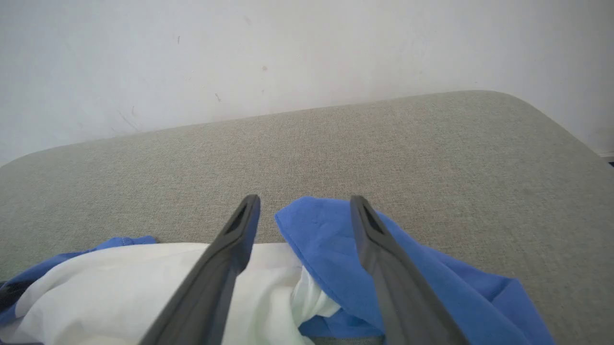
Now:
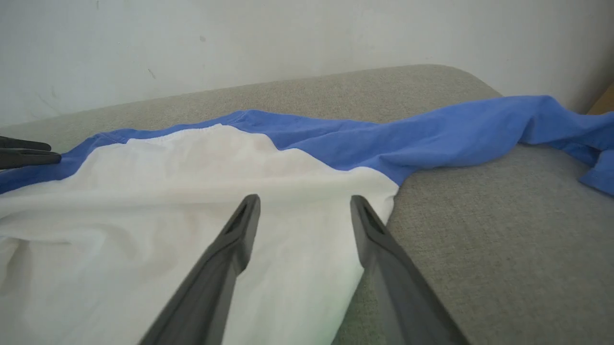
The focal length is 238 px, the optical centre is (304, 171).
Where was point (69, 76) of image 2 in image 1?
[148, 98]
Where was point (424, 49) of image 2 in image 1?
[473, 73]
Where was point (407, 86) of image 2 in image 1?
[460, 115]
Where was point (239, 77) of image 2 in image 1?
[293, 100]
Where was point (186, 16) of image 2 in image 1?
[252, 48]
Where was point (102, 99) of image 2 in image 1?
[173, 118]
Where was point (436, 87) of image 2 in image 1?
[490, 116]
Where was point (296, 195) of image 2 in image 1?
hidden
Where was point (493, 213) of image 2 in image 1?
[551, 245]
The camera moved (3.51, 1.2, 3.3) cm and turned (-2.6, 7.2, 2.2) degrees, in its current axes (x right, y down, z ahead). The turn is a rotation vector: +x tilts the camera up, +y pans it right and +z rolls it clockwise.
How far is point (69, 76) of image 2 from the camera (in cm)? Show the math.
Match in image 1: (148, 98)
Lens distortion: too large to triangulate
Depth ≈ 44.9 cm
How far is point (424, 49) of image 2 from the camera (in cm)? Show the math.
Match in image 1: (473, 73)
Lens distortion: small
Corrected for the turn = (473, 73) rotated by (2.6, -7.2, -2.2) degrees = (430, 63)
Shift in y = 63 - 49 = 14 px
Pixels from centre = 63 - 171 = -108 px
Depth = (focal length * move down - pixels from centre * move ahead) / shift = (238 * 1.2 - (-108) * 3.3) / 14 = (285.6 - (-356.4)) / 14 = 642 / 14 = 45.9 cm
